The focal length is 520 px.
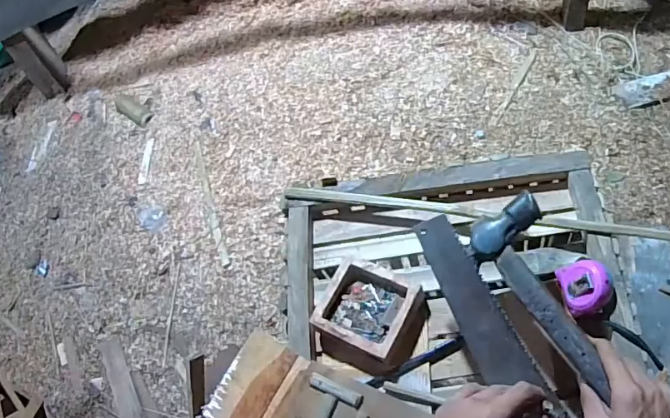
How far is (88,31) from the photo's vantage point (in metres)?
1.75

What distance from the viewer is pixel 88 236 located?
131.7 cm

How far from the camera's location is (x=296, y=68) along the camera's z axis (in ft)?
4.57

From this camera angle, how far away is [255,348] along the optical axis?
1.893ft

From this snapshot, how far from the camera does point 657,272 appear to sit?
794mm

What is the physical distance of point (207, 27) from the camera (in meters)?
1.53

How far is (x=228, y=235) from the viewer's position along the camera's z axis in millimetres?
1182
